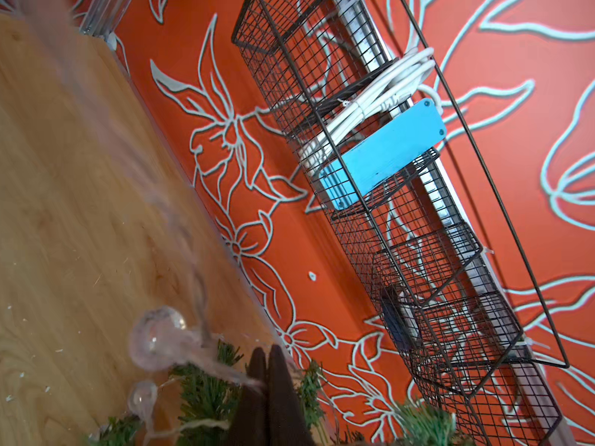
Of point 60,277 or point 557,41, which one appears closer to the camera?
point 60,277

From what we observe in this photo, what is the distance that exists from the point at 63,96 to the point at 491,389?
2.755 ft

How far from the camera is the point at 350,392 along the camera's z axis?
59.4 cm

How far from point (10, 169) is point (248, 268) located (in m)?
0.412

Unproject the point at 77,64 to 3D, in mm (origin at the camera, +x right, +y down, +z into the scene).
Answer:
(-378, -255, 378)

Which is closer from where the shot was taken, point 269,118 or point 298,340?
point 269,118

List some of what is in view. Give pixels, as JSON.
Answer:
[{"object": "blurred wire", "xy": [223, 372]}]

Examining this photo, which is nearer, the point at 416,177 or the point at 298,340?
the point at 416,177

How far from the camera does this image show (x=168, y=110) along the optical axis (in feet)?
1.599

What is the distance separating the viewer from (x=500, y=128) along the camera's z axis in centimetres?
35.4

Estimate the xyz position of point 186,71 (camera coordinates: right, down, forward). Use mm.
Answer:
(-215, -271, 450)

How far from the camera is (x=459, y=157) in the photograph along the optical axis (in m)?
0.379

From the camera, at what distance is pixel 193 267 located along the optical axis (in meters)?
0.435

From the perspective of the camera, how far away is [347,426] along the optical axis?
62.8cm

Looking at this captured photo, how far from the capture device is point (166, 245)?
402 millimetres

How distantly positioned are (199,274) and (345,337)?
0.329m

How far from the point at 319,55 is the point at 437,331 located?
0.473 m

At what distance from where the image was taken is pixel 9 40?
30.1cm
